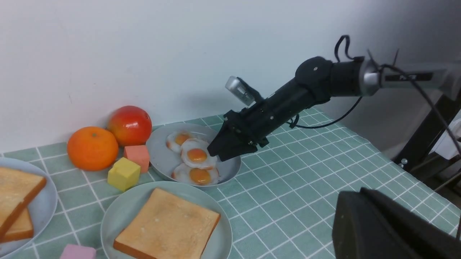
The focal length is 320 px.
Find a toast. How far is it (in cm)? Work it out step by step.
Location: (167, 234)
Endpoints: (135, 217), (204, 247)
Span in pixels = sqrt((204 - 135)^2 + (247 - 217)^2) = 75 px
Physical span: about 11.0 cm
Distance = focal length * physical span / span in pixels = 320 * 11.0 / 75 = 46.9 cm
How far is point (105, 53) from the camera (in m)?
0.535
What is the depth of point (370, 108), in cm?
131.5
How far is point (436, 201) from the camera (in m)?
0.761
